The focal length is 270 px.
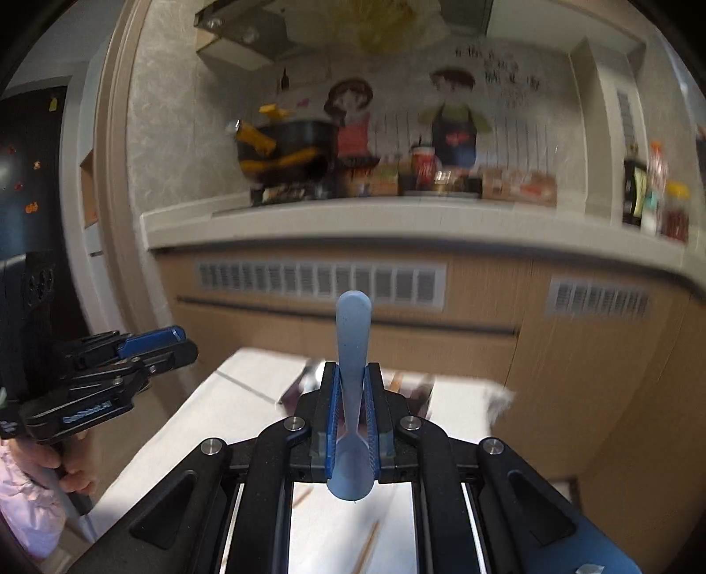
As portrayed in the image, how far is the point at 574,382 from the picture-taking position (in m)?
0.414

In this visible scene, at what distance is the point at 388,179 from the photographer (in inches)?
36.02

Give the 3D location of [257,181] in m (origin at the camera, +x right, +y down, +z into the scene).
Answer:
(-0.270, -0.340, 0.696)

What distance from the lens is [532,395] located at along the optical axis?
1.507 feet

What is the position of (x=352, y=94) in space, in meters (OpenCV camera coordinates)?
(0.004, -0.772, 0.812)

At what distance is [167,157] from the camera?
0.625 meters

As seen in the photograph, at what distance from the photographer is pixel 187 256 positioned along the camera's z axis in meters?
0.613

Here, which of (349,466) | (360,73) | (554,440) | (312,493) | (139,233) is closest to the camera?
(349,466)

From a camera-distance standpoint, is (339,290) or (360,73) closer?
(339,290)

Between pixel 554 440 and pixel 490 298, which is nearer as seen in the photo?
pixel 490 298

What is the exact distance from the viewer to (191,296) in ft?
2.183

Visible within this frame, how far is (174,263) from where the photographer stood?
0.643 m

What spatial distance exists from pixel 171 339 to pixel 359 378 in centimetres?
15.2

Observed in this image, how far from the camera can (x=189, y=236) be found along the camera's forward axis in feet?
1.803

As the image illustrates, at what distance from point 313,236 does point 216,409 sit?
37.6 cm

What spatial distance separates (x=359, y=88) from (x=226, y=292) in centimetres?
86.1

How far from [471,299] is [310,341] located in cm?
34.1

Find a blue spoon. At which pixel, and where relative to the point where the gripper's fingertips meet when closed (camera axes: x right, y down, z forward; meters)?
(353, 336), offset (0.000, -0.022, -0.023)
